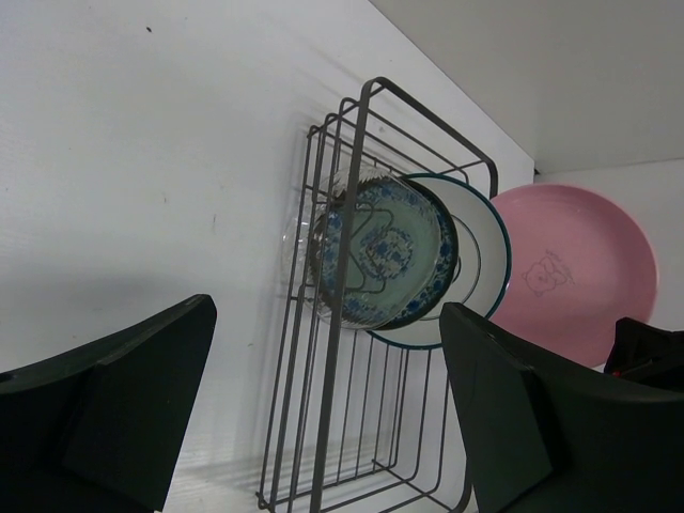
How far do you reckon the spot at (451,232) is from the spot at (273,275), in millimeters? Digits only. 174
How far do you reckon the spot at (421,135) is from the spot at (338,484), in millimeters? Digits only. 461
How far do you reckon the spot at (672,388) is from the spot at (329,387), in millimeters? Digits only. 255
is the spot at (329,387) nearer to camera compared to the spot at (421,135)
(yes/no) yes
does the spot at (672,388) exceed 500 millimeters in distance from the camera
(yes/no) no
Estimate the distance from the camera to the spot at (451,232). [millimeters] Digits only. 383
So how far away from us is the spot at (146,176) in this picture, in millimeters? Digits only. 322
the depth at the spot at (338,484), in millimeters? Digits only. 469
